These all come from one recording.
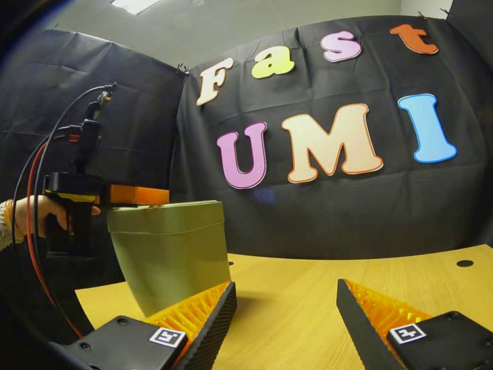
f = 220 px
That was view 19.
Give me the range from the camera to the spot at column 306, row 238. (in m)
0.806 m.
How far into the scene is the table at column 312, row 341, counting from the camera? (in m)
0.248 m.
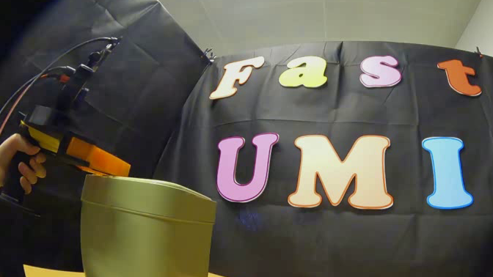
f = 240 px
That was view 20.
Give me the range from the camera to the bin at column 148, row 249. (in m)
0.265 m.
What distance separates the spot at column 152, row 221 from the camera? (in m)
0.285 m.
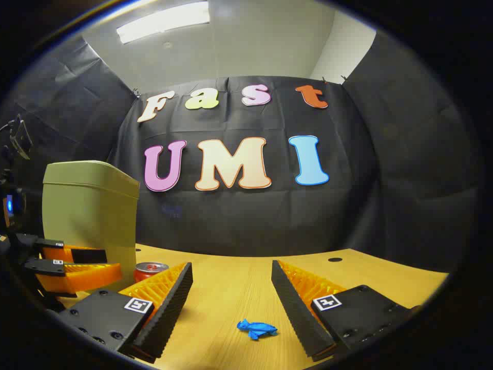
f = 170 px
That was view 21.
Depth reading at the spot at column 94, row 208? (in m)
0.179 m.
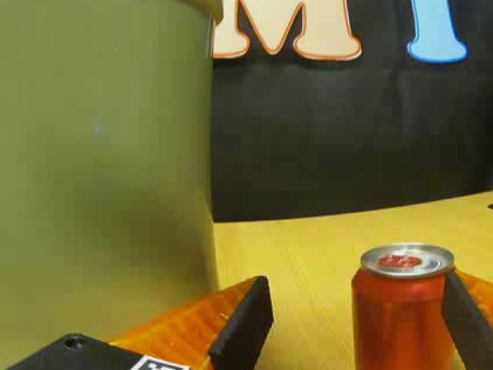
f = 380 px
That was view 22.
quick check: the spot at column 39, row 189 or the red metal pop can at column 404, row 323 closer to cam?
The spot at column 39, row 189.
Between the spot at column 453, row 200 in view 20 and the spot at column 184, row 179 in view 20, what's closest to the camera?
The spot at column 453, row 200 in view 20.
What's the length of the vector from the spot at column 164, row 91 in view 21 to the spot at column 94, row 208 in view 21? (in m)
1.456 m.
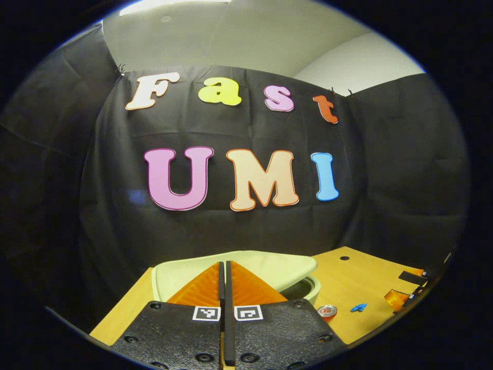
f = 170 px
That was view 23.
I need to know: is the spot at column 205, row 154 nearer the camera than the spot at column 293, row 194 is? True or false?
True.
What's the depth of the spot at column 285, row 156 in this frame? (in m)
0.752 m.
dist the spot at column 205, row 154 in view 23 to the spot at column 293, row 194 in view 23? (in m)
0.441 m.
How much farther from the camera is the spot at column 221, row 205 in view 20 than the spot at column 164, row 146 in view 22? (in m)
0.875 m.
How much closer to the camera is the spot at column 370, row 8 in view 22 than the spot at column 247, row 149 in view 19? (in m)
0.342 m.
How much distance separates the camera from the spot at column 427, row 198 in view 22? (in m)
0.744 m.
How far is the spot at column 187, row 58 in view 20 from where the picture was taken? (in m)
1.508 m.
